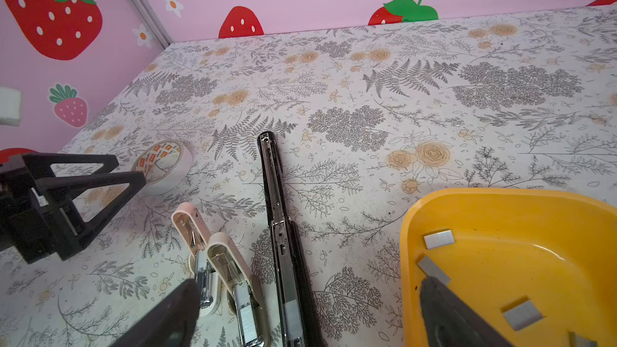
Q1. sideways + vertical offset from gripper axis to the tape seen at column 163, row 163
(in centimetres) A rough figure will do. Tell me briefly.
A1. The gripper should go 25cm left and 10cm down.

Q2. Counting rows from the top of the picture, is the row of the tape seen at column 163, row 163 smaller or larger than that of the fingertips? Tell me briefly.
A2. The row number is smaller for the tape seen at column 163, row 163.

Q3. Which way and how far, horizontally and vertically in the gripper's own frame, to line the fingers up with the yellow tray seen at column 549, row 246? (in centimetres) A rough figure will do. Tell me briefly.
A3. You'd move 22cm right and 7cm down.

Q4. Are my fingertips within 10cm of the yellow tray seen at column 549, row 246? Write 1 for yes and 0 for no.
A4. 0

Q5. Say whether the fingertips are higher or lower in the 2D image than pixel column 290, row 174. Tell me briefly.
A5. The fingertips are lower in the 2D image.

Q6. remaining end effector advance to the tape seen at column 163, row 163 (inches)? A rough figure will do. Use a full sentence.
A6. Depth-wise, along the approach, the tape seen at column 163, row 163 lies in front of the fingers by 12in.

